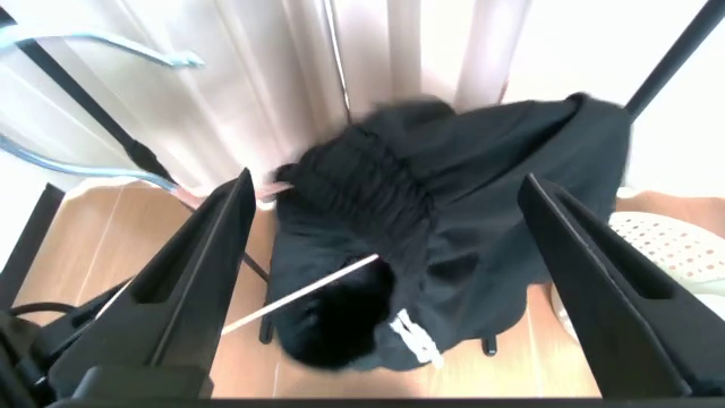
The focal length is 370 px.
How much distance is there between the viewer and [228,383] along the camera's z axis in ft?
3.698

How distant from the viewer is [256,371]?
3.753 ft

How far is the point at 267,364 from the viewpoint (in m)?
1.153

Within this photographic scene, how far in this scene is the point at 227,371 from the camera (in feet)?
3.764

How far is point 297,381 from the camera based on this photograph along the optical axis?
1.117 meters

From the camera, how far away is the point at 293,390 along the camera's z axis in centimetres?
110.3
